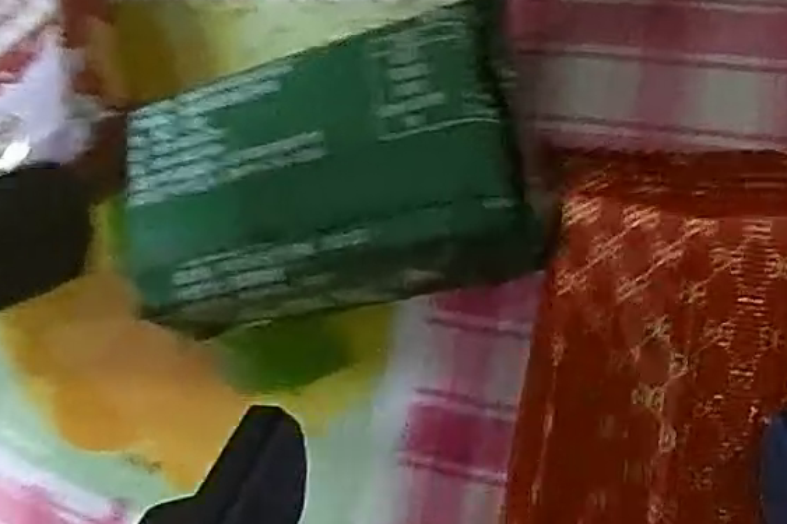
Input: Always grabbing the leftmost remaining item in view, which of the green packet @ column 327, row 173 or the long red packet @ column 684, row 467 gets picked second?
A: the green packet
B: the long red packet
Output: B
Input: Suppose a toss meant for the green packet @ column 327, row 173 hit the long red packet @ column 684, row 467 instead. Did it go wide to the left or right of the target, as seen by the camera?
A: right
B: left
Output: A
